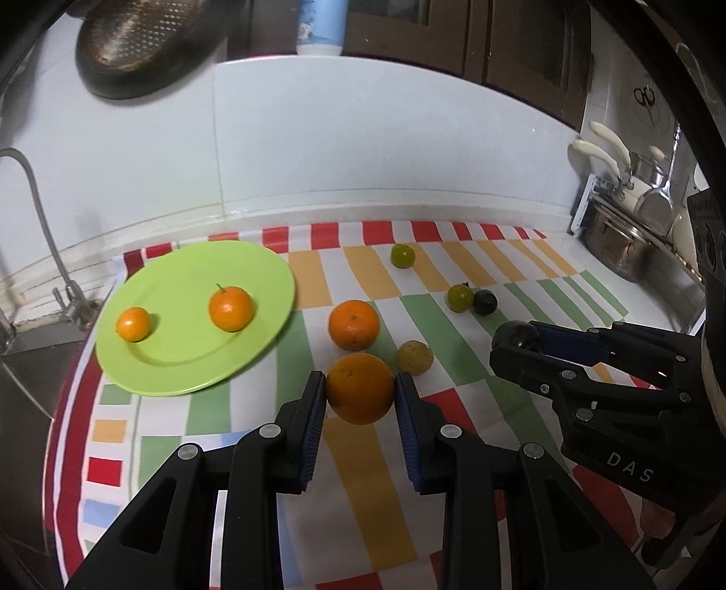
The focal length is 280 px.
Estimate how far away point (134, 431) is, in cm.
14.5
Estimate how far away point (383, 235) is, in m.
0.38
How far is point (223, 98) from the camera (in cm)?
22.0
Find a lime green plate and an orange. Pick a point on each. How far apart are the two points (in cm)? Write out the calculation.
Lime green plate: at (185, 355), depth ≈ 20.1 cm
Orange: at (359, 384), depth ≈ 10.7 cm
Offset across the image ≈ 14.8 cm
Depth offset = 20.1 - 10.7 = 9.4 cm
Total distance = √(offset across the image² + depth offset²) = √(14.8² + 9.4²) = 17.5 cm
